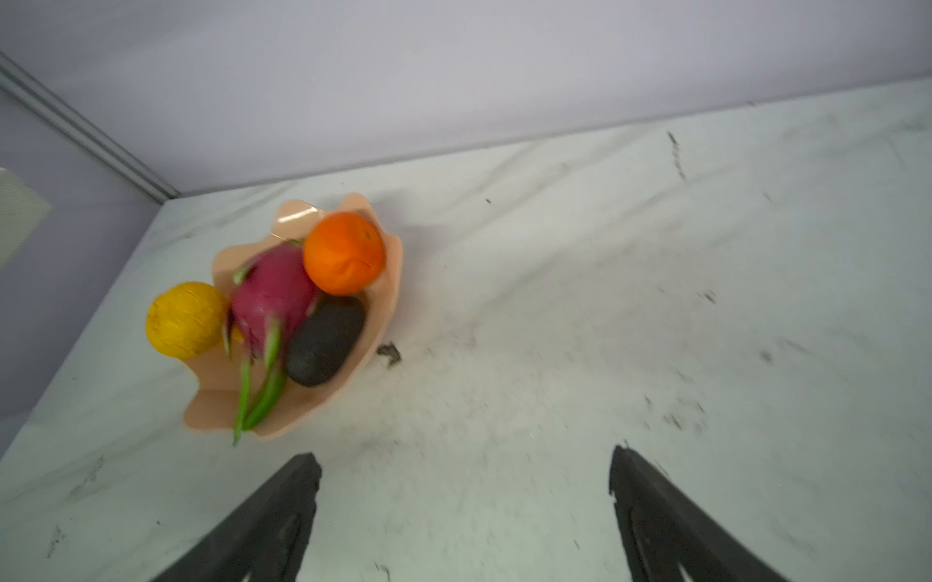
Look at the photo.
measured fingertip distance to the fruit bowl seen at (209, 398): 32.9 cm
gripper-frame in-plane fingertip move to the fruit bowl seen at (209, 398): left 23.8 cm, down 14.8 cm
